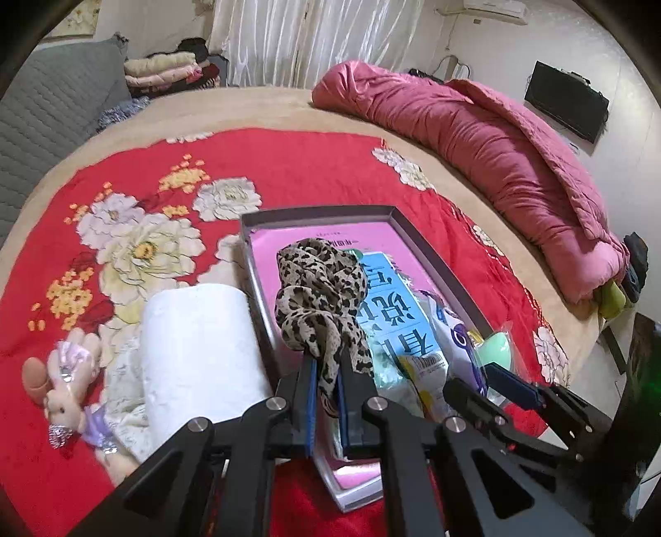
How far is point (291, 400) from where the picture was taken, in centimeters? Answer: 8.3 cm
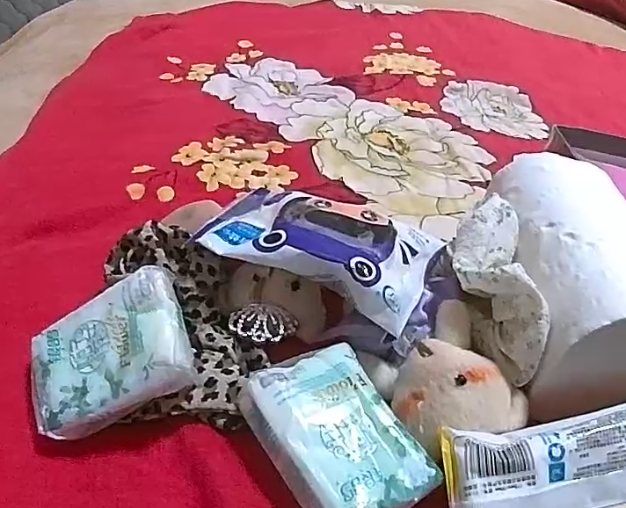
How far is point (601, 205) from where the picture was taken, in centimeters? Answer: 24.7 cm
